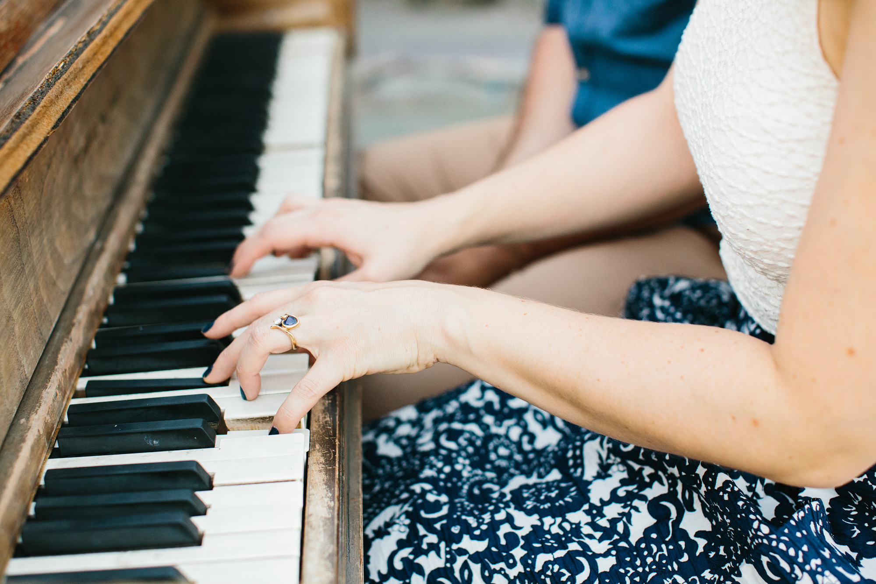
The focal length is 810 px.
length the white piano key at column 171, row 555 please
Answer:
5.5 inches
